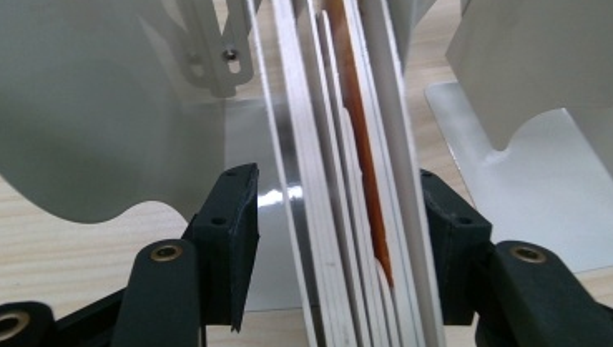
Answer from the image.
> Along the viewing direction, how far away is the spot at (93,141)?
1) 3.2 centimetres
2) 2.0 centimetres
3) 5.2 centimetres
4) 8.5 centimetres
4
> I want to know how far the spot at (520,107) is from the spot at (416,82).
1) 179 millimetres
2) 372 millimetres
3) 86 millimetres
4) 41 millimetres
3
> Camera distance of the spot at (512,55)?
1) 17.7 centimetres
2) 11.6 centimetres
1
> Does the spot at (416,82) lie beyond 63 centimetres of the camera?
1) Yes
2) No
2
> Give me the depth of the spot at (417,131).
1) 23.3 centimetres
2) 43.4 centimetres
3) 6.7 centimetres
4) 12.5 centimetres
1
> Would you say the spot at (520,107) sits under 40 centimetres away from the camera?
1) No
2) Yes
2
